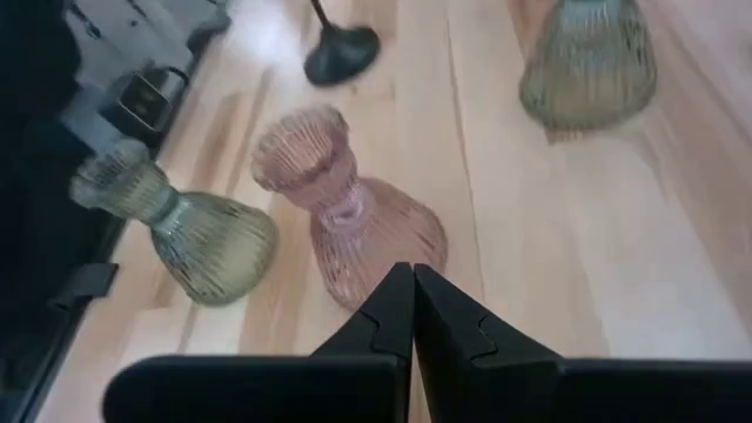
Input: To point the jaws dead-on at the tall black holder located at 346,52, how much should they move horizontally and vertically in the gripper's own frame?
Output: 3.6 cm to the left, 6.9 cm up.
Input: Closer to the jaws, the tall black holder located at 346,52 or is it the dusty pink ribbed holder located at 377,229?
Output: The dusty pink ribbed holder.
